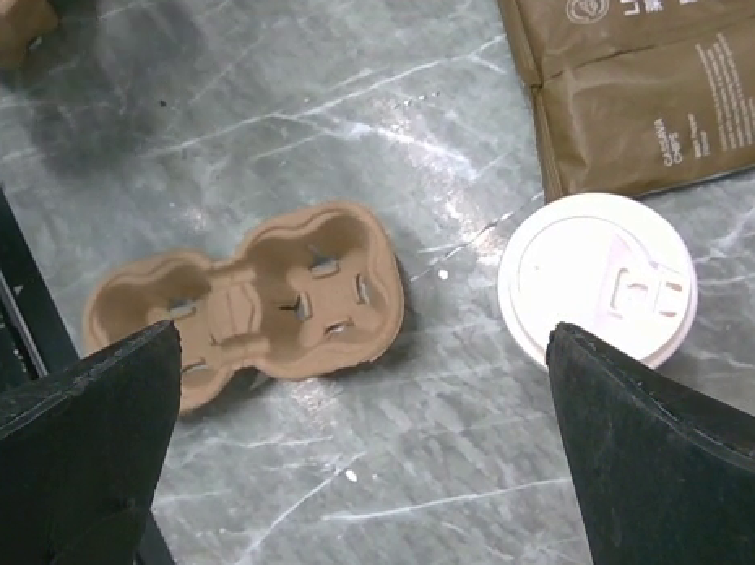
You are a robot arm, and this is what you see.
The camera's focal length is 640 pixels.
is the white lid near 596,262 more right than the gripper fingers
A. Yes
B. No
A
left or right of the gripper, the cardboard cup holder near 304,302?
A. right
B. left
B
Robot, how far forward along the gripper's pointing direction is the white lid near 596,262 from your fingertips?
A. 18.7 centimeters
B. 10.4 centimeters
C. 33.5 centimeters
B
